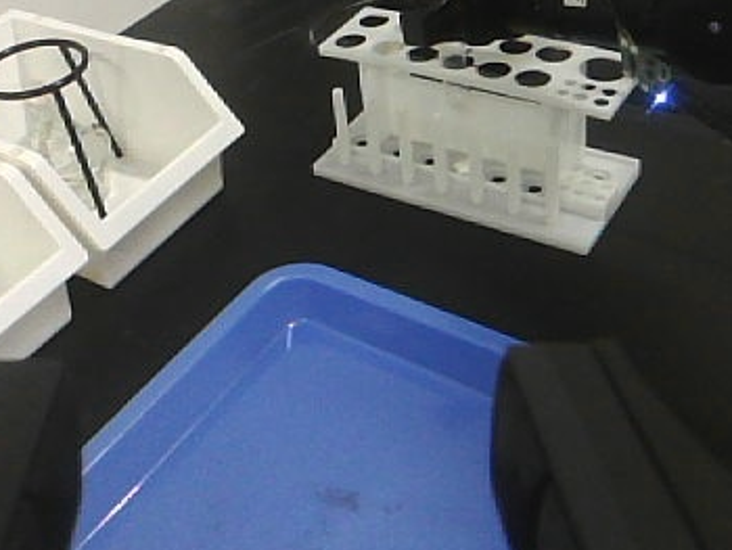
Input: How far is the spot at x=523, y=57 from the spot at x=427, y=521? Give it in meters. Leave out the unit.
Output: 0.323
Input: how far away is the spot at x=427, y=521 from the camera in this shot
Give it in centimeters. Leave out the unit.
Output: 54.8
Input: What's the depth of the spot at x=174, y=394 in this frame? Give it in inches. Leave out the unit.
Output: 23.4
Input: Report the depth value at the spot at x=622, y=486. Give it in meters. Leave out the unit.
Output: 0.092
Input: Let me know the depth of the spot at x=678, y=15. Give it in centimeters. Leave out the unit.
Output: 52.0
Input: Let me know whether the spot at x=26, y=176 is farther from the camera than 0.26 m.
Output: Yes.
